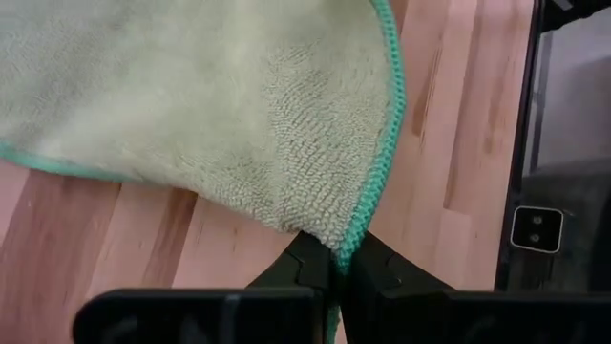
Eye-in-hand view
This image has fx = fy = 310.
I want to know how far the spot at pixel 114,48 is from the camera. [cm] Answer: 17.3 centimetres
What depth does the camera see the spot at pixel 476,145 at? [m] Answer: 0.313 metres
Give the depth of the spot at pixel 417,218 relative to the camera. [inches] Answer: 10.8 inches
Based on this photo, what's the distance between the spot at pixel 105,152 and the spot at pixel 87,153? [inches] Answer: 0.4 inches
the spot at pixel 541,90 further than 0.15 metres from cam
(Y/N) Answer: Y
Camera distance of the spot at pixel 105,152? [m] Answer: 0.161 metres
